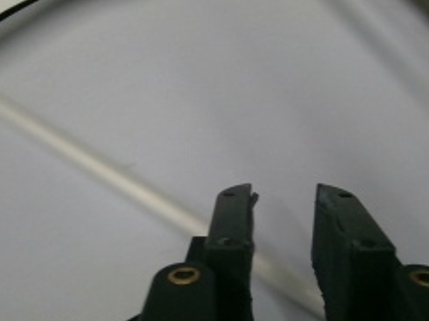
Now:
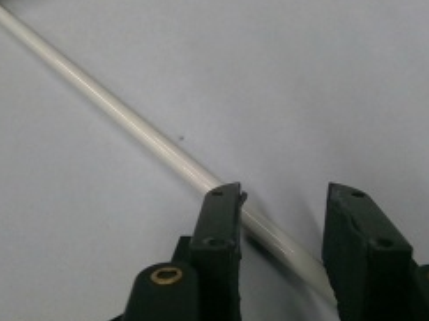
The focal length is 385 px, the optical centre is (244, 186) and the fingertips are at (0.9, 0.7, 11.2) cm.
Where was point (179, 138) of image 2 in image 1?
[131, 164]
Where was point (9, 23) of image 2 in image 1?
out of view
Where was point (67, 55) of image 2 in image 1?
[28, 110]
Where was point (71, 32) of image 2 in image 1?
[29, 91]
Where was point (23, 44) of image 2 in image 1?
out of view
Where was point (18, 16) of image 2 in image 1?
out of view
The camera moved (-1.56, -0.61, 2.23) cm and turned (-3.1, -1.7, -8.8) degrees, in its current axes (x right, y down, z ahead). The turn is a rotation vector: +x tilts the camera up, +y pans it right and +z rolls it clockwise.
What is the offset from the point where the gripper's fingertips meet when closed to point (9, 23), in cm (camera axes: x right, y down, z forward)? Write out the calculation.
In image 1: out of view, so can't triangulate
Depth by eye: about 12.8 cm
Right of the camera = (x - centre x) * depth / focal length = (9 - 244) * 12.8 / 385 = -7.8 cm
Down from the camera = (y - centre y) * depth / focal length = (23 - 186) * 12.8 / 385 = -5.4 cm
From the fingertips = (right, down, depth) - fingertips = (-7.8, -5.4, 12.8) - (0.9, 0.7, 11.2) = (-8.7, -6.1, 1.6) cm
Would closing now pinch that exact spot? no
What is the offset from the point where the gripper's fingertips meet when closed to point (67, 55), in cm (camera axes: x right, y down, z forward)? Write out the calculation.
In image 1: (28, 110)
Lens distortion: small, but the shift is too small to rely on once the turn is undone
Depth by eye: about 12.6 cm
Right of the camera = (x - centre x) * depth / focal length = (67 - 244) * 12.6 / 385 = -5.8 cm
Down from the camera = (y - centre y) * depth / focal length = (55 - 186) * 12.6 / 385 = -4.3 cm
From the fingertips = (right, down, depth) - fingertips = (-5.8, -4.3, 12.6) - (0.9, 0.7, 11.2) = (-6.7, -5.0, 1.4) cm
Would closing now pinch that exact spot? no
